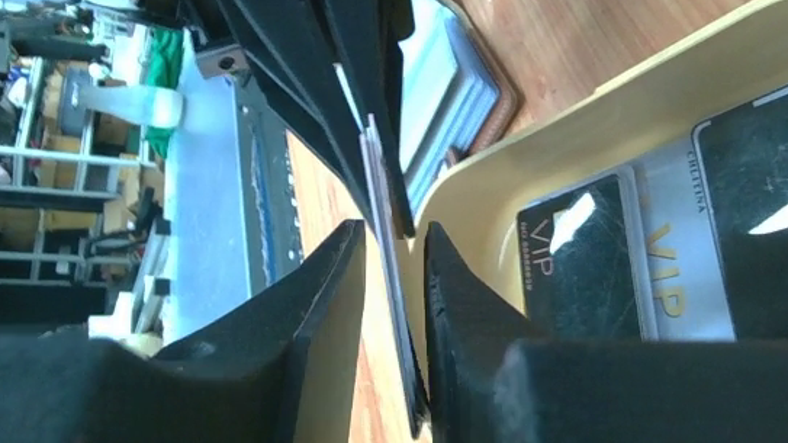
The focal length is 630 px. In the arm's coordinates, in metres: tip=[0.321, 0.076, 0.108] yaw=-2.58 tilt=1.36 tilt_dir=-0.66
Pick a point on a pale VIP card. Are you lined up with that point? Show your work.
Pale VIP card: pixel (679, 237)
Going straight down, the gripper lands at: (626, 259)
Offset right in the picture ≈ 0.018 m
Offset up in the picture ≈ 0.005 m
Picture right, in the arm's axes = (cos(yaw), sin(yaw)) = (cos(-2.58), sin(-2.58)) = (-0.846, -0.533)
Picture up, in the arm's axes = (-sin(yaw), cos(yaw)) = (0.533, -0.846)
Move = offset right × picture right + offset up × picture up = 0.018 × (-0.846, -0.533) + 0.005 × (0.533, -0.846) = (-0.013, -0.014) m
New position = tip + move = (0.321, 0.076) + (-0.013, -0.014) = (0.308, 0.062) m
Length of the move = √((-0.013)² + (-0.014)²) = 0.019 m
Lined up (within 0.02 m)? 0.019 < 0.02, so yes
